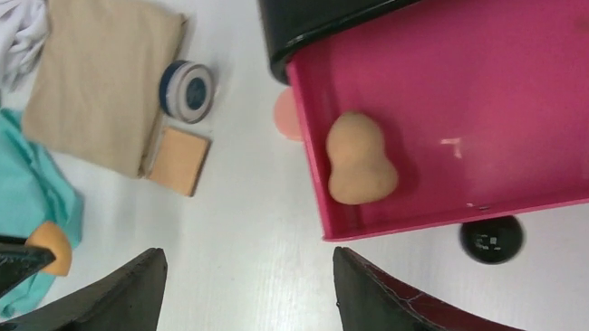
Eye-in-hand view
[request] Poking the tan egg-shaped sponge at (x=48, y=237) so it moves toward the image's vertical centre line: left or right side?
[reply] Left
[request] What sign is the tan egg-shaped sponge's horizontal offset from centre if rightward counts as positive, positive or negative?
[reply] Negative
